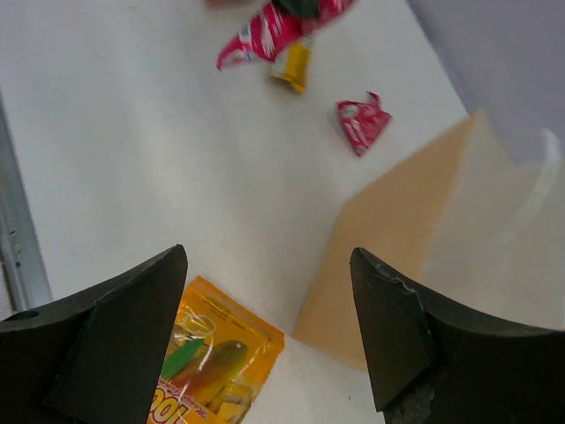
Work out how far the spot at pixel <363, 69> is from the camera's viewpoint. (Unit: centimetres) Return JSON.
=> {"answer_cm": 59.8}
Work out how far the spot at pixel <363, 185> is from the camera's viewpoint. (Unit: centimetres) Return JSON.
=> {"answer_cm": 53.8}
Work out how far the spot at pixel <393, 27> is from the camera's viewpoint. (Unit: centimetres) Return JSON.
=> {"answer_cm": 63.7}
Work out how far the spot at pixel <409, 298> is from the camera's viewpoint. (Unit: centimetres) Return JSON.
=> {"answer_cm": 9.0}
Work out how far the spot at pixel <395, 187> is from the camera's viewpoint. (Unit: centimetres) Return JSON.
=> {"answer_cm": 35.0}
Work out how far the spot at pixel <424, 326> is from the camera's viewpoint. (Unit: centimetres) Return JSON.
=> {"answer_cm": 7.5}
